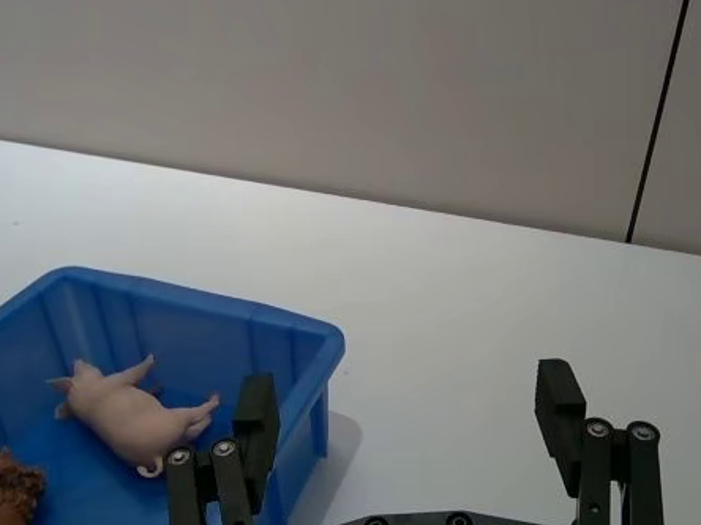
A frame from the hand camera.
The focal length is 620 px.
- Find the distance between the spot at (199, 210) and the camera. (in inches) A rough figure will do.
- Its depth is about 22 in.
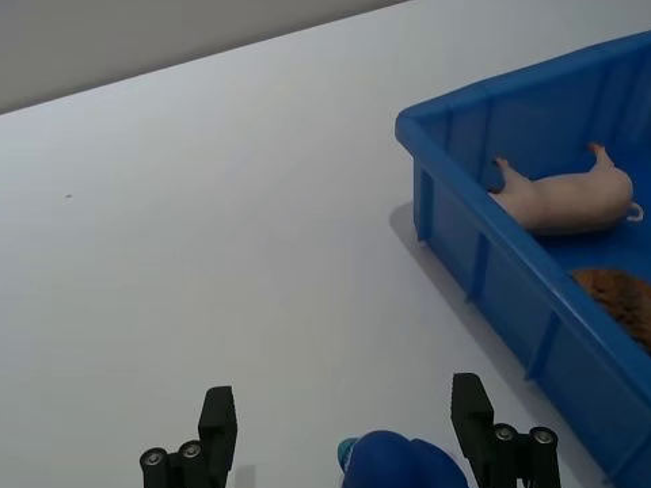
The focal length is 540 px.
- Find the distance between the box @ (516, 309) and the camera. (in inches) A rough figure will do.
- Its depth is about 9 in.
